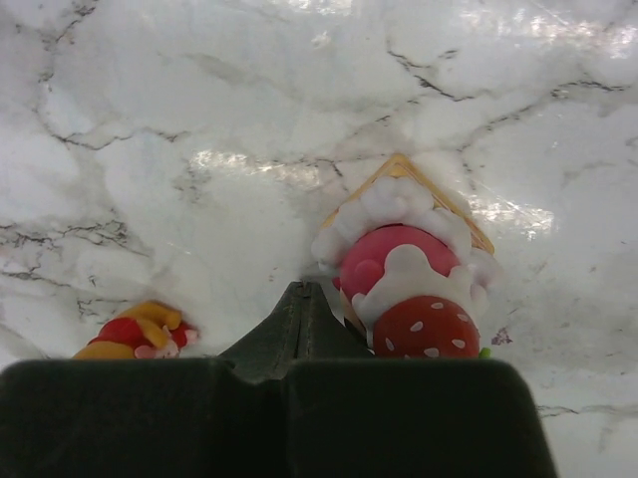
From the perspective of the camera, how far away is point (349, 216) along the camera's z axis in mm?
124

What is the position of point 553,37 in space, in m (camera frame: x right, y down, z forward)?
(0.064, -0.056, 0.107)

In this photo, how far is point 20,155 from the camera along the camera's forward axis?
0.15 m

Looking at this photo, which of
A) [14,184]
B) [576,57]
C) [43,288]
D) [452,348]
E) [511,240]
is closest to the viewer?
[452,348]

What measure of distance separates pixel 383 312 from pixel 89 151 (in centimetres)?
12.4

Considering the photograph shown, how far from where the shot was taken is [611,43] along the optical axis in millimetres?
106

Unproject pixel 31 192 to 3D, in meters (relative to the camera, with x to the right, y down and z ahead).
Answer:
(-0.118, -0.020, 0.157)

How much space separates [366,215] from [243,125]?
52 millimetres

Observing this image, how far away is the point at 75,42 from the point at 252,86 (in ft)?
0.20

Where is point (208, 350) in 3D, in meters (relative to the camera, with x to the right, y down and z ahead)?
(-0.051, 0.049, 0.177)

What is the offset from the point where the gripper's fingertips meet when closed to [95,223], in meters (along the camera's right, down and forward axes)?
(-0.086, -0.027, 0.009)

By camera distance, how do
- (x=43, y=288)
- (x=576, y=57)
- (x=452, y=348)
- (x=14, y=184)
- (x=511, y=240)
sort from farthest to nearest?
(x=43, y=288), (x=14, y=184), (x=511, y=240), (x=576, y=57), (x=452, y=348)

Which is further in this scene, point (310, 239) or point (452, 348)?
point (310, 239)

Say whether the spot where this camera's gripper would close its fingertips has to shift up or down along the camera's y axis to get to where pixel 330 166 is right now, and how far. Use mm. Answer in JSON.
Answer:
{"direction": "up", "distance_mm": 45}

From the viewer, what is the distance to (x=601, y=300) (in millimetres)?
136

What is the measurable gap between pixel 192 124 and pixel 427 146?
0.08 meters

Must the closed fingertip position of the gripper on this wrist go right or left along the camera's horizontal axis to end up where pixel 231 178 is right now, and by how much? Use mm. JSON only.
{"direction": "left", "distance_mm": 26}

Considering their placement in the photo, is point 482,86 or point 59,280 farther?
point 59,280

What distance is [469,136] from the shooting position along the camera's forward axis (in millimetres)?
121

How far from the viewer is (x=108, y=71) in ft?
0.43

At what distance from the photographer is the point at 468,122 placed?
0.393ft

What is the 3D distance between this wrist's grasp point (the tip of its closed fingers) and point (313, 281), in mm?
6

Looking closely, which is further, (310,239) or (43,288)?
(43,288)

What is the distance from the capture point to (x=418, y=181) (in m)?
0.13

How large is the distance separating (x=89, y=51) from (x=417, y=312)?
0.13 metres

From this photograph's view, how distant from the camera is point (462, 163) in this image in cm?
12.5

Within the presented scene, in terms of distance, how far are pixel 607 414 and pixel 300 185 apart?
0.15m
